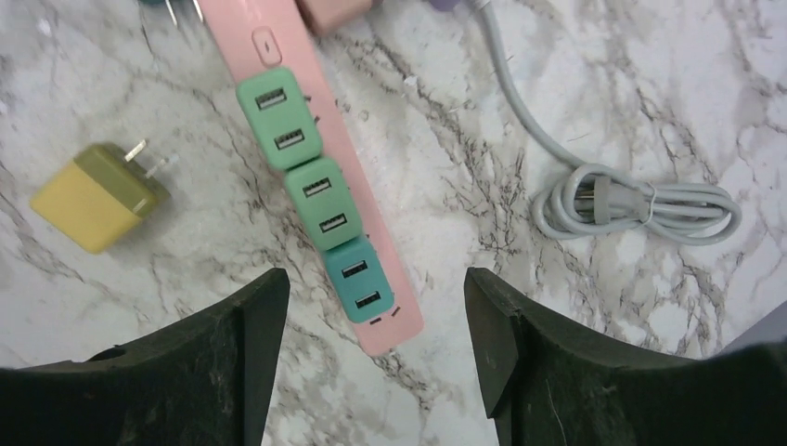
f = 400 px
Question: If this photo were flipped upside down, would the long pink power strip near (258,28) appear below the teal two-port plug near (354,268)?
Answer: Yes.

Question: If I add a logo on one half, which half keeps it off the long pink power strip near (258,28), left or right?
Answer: Right.

